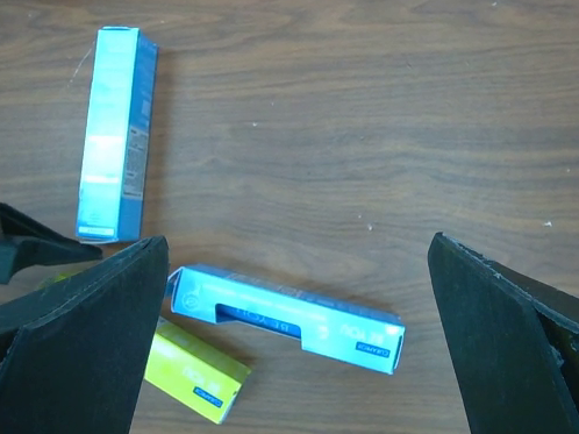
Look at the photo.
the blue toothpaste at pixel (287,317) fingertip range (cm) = 17.5
